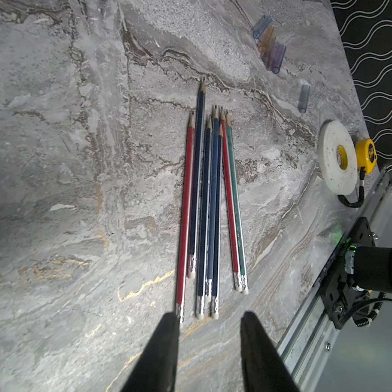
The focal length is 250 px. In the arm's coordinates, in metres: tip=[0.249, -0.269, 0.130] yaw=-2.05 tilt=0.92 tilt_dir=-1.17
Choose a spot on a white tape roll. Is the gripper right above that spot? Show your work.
White tape roll: at (338, 160)
Where the gripper would land: (108, 285)
Offset right in the picture ≈ 0.372 m
Offset up in the picture ≈ 0.153 m
Picture right, in the arm's axes = (cos(yaw), sin(yaw)) = (cos(-2.05), sin(-2.05)) = (-0.461, -0.887)
Picture up, in the arm's axes = (-sin(yaw), cos(yaw)) = (0.887, -0.461)
Move = offset right * picture right + offset up * picture up = 0.372 * (-0.461, -0.887) + 0.153 * (0.887, -0.461) = (-0.036, -0.400) m
Target = tip + move = (0.249, -0.269) + (-0.036, -0.400) = (0.213, -0.669) m
Distance to move = sqrt((-0.036)^2 + (-0.400)^2) = 0.402 m
Lined up (within 0.02 m)? 0.402 >= 0.02, so no
